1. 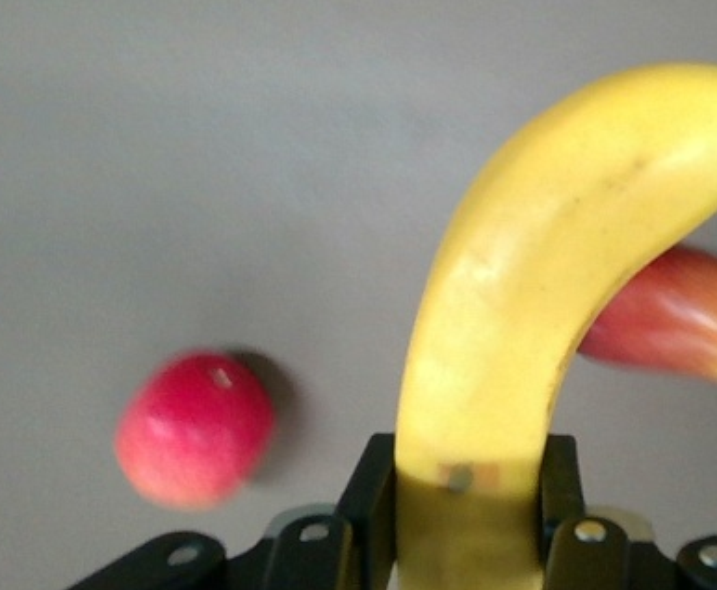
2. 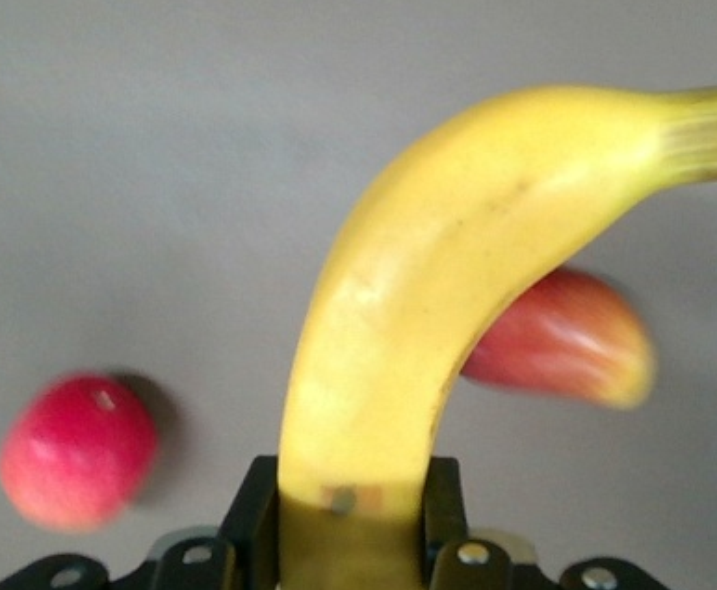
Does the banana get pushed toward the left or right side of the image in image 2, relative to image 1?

left

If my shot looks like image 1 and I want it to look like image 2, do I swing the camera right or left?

right

